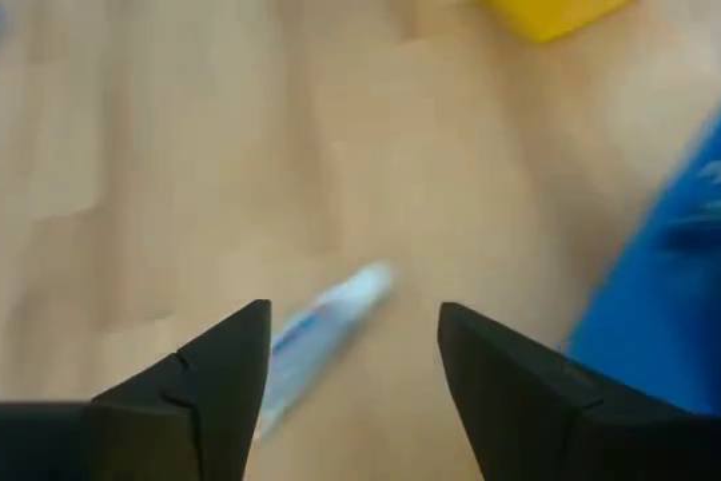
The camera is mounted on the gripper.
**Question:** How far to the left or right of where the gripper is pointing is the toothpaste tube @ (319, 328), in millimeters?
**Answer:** Around 12 mm to the left.

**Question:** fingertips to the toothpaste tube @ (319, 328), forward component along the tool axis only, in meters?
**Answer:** About 0.077 m.

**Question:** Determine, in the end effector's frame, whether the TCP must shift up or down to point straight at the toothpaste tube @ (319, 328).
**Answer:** Move the gripper down.

